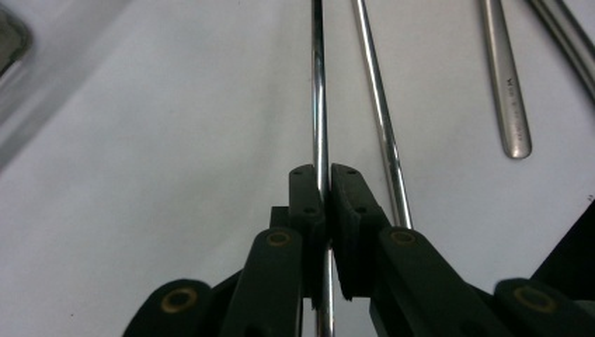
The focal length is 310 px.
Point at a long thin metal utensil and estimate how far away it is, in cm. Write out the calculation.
Location: (515, 135)
Opposite edges: (492, 81), (517, 76)
Size in the image = √((517 − 492)² + (81 − 76)²) = 25 px
Actual size ≈ 1.2 cm
Depth = focal length × actual size ÷ size in the image = 310 × 1.2 ÷ 25 = 14.9 cm
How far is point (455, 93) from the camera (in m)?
0.14
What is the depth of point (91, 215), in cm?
13.4
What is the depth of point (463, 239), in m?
0.15
